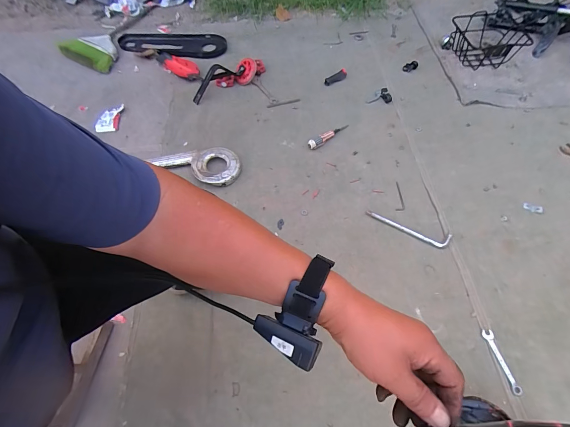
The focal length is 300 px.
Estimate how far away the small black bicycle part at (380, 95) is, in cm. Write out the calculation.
Opposite edges: (366, 102), (391, 101)
Actual size parallel to the image plane ≈ 9.9 cm
Size in pixels = sqrt((391 - 366)^2 + (102 - 101)^2) = 25 px
Distance from the camera = focal length * actual size / size in pixels = 300 * 9.9 / 25 = 118.8 cm
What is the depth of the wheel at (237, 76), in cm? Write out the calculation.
Opposite edges: (193, 98), (265, 68)
Actual size parallel to the image plane ≈ 31.0 cm
Size in pixels = sqrt((265 - 193)^2 + (98 - 68)^2) = 78 px
Distance from the camera = focal length * actual size / size in pixels = 300 * 31.0 / 78 = 119.2 cm
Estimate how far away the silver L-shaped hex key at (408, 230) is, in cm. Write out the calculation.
Opposite edges: (365, 214), (451, 238)
Actual size parallel to the image plane ≈ 26.8 cm
Size in pixels = sqrt((451 - 365)^2 + (238 - 214)^2) = 89 px
Distance from the camera = focal length * actual size / size in pixels = 300 * 26.8 / 89 = 90.3 cm
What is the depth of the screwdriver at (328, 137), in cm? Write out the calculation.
Opposite edges: (309, 148), (348, 125)
Actual size parallel to the image plane ≈ 16.0 cm
Size in pixels = sqrt((348 - 309)^2 + (148 - 125)^2) = 45 px
Distance from the camera = focal length * actual size / size in pixels = 300 * 16.0 / 45 = 106.7 cm
